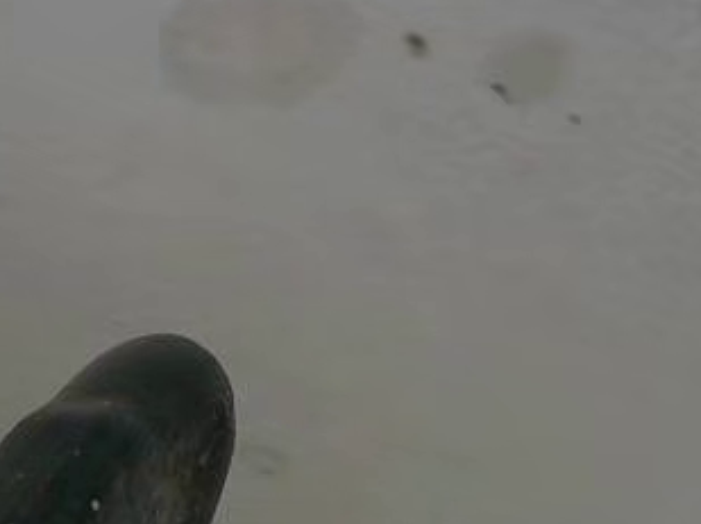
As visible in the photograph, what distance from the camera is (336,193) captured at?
14.14 inches

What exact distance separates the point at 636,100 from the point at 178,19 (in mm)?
176

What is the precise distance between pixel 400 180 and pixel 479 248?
0.128 feet

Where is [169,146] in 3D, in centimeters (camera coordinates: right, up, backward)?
(-7.1, 4.6, -38.3)

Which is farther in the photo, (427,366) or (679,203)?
(427,366)

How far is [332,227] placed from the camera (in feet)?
1.193

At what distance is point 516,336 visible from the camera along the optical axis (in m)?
0.345

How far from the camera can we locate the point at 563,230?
328 millimetres

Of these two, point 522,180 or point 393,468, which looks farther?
point 393,468

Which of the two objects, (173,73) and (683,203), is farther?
(173,73)

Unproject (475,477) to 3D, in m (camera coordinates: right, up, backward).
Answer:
(0.050, -0.087, -0.367)

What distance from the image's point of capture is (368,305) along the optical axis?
36.6 cm

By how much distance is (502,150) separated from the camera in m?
0.330

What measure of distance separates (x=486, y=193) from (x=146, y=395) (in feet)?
0.856

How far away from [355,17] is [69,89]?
0.129 m

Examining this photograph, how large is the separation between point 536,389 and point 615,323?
41mm

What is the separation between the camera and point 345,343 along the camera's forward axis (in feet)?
1.227

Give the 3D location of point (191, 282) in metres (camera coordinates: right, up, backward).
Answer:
(-0.065, -0.009, -0.395)

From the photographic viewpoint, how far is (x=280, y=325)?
1.260 ft

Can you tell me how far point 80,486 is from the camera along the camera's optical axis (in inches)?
2.75

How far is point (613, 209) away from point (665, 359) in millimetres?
58
